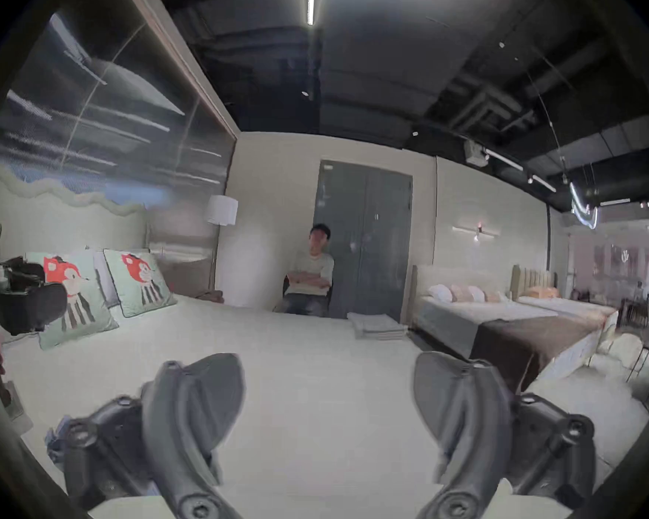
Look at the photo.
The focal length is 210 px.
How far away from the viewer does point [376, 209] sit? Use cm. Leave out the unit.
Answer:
293.9
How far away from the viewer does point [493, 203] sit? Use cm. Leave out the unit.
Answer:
300.9
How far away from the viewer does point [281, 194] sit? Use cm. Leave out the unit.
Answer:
285.3
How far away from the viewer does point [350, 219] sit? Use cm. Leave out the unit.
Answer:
292.0
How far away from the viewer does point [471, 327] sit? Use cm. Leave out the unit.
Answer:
151.2
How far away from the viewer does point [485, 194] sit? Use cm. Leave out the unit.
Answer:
300.0
